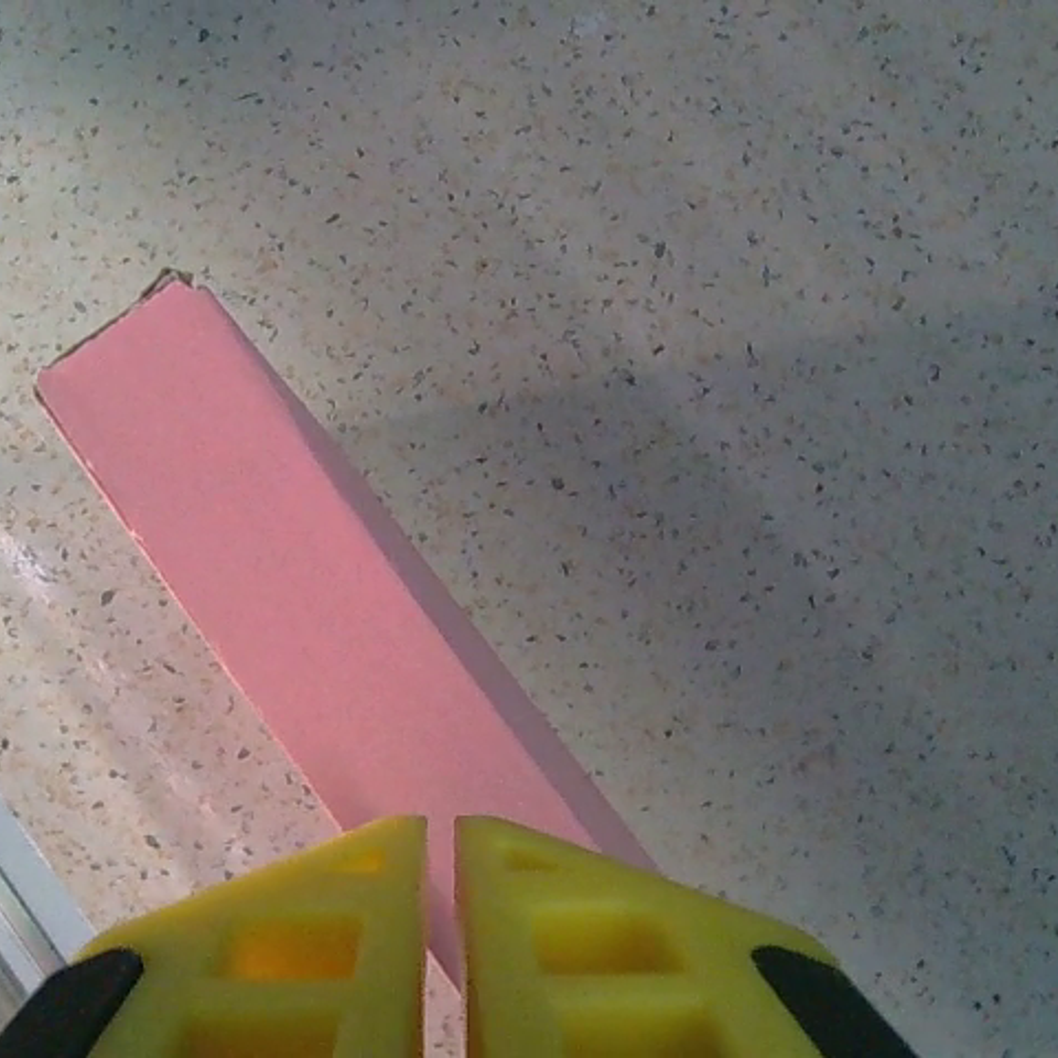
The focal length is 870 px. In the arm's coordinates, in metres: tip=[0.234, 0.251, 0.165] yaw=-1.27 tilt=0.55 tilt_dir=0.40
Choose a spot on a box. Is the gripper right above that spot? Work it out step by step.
Box: pixel (283, 585)
Where the gripper would land: (451, 808)
Error right in the image ~ -0.023 m
Error up in the image ~ 0.030 m
Image right, in the arm's axes = (cos(yaw), sin(yaw)) = (cos(-1.27), sin(-1.27)) = (0.296, -0.955)
Image up, in the arm's axes = (-sin(yaw), cos(yaw)) = (0.955, 0.296)
Move = error right * image right + error up * image up = -0.023 * (0.296, -0.955) + 0.030 * (0.955, 0.296) = (0.022, 0.031) m
Goal = tip + move = (0.234, 0.251) + (0.022, 0.031) = (0.256, 0.282) m
Length of the move = sqrt(0.022**2 + 0.031**2) = 0.038 m
Lined up (within 0.02 m)? 0.038 >= 0.02, so no
